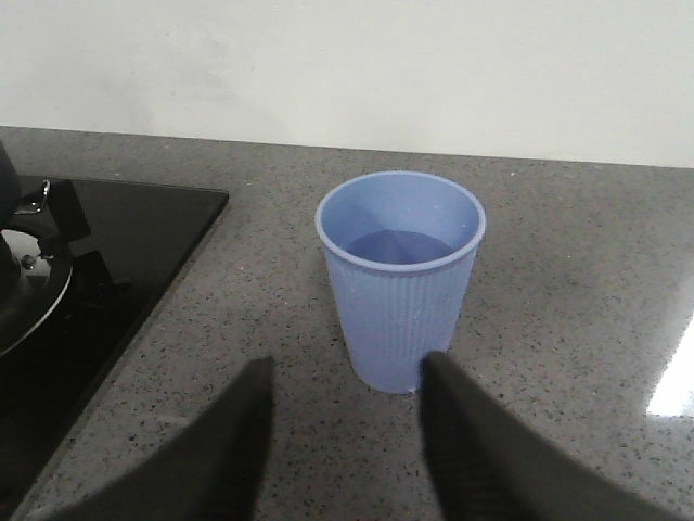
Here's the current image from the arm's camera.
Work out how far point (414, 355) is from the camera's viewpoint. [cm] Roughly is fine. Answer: 28
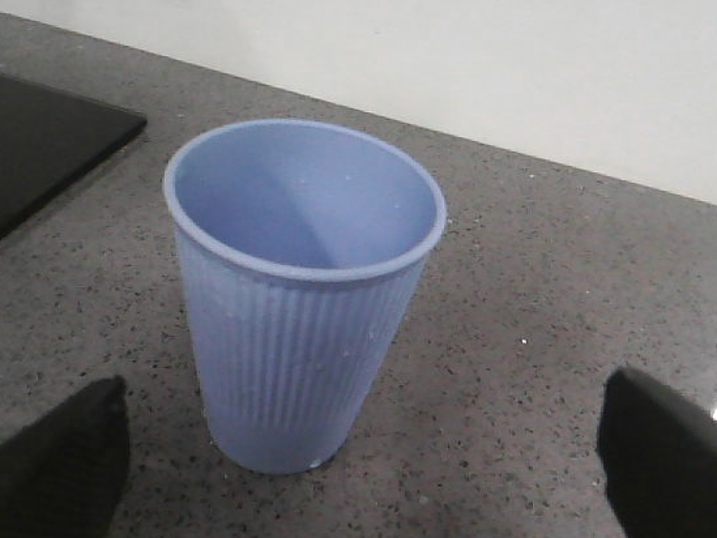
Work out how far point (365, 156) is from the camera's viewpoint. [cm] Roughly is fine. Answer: 22
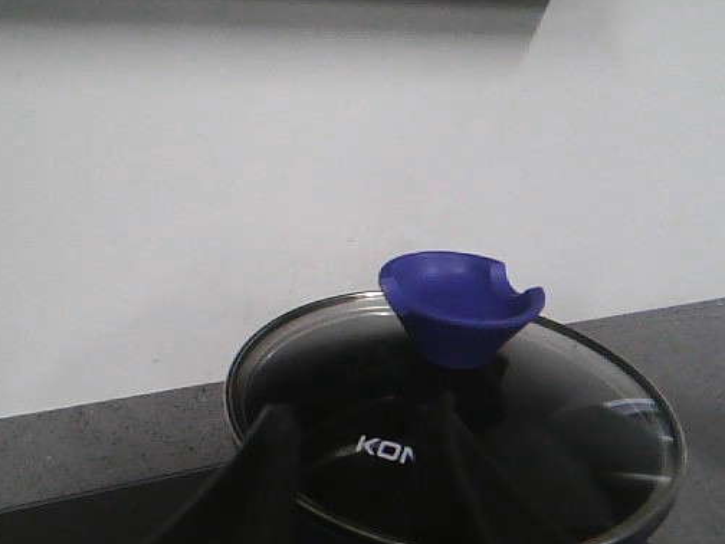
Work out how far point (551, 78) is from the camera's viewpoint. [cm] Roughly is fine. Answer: 54
